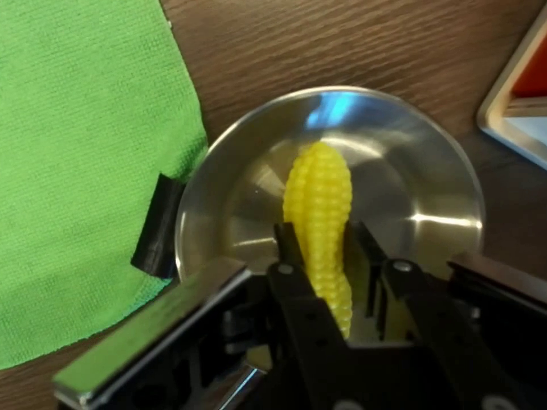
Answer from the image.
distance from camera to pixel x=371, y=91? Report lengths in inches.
That's 6.7 inches.

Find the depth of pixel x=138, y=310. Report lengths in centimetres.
Estimated at 21.5 centimetres.

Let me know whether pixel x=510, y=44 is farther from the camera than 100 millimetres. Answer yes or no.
yes

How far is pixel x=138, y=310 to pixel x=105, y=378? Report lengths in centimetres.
Close to 14.0 centimetres.

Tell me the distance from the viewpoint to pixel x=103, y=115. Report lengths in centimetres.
The depth is 19.0 centimetres.

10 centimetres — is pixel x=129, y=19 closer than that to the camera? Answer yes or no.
no

